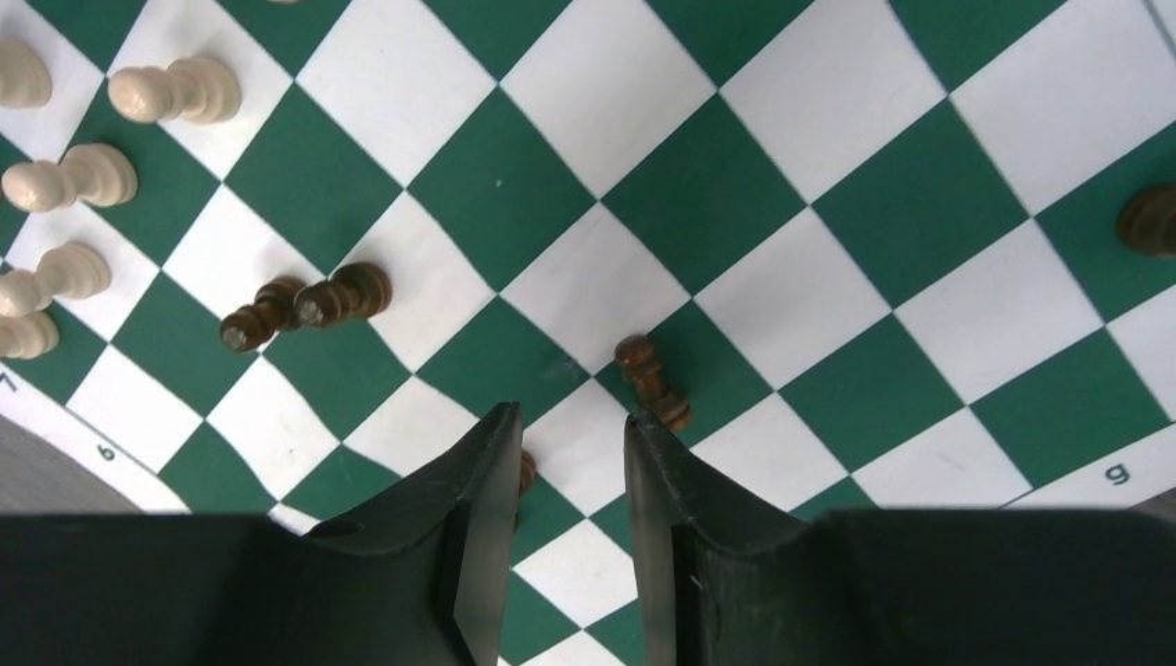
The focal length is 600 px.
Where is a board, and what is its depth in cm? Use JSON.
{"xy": [802, 186], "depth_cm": 14.7}
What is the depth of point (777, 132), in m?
0.142
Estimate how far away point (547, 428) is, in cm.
18.6
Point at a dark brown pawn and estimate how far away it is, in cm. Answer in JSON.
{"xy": [638, 361], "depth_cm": 16.3}
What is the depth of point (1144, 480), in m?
0.169
